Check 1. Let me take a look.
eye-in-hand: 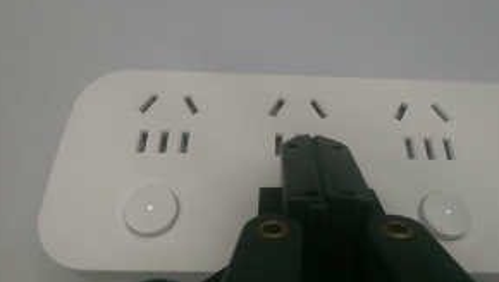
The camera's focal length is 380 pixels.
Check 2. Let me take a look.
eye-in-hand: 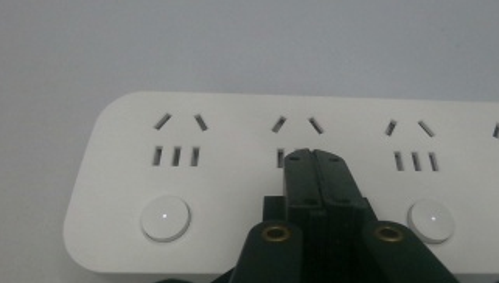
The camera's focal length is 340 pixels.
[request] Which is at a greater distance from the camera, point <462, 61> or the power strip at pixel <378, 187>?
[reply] Point <462, 61>.
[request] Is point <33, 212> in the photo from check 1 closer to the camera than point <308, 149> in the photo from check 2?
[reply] No.
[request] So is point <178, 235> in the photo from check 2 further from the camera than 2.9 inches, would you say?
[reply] Yes.
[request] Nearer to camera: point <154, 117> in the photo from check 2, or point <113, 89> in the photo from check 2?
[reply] Point <154, 117> in the photo from check 2.
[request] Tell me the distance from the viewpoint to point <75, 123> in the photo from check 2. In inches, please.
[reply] 6 inches.
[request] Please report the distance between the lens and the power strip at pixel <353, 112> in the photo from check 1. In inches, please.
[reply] 5 inches.
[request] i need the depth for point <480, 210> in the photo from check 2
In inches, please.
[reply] 4 inches.
